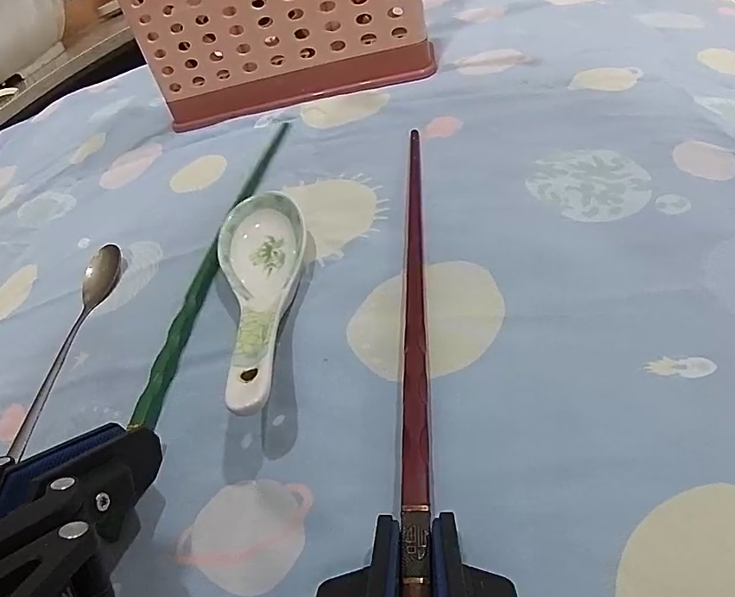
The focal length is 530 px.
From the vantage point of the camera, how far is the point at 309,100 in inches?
12.89

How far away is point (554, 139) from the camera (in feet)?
0.758

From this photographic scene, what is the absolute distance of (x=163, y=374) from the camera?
0.612ft

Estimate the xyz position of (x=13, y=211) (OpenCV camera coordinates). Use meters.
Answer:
(-0.285, -0.084, 0.362)

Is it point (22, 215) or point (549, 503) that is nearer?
point (549, 503)

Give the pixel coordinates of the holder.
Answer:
[268,19]

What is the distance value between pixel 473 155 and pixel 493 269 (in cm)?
7.9

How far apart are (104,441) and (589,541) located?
0.462 ft

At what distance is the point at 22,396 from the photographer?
0.685 ft

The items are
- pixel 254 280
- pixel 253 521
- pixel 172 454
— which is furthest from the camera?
pixel 254 280

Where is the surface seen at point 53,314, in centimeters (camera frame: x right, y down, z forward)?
(-16.3, 0.1, 24.5)

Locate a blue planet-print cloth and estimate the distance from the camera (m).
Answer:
(718, 340), 0.136 m

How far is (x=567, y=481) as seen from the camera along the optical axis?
0.122 metres

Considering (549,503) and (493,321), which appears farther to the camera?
(493,321)

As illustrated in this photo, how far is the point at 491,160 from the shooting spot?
23.0 centimetres

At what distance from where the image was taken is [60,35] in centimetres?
60.6

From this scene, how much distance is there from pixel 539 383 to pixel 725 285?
76mm

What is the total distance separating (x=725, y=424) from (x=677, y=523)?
33mm

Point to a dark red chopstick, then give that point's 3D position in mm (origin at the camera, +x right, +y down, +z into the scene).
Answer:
(415, 323), at (15, 8, 169)

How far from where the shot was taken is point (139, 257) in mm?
254
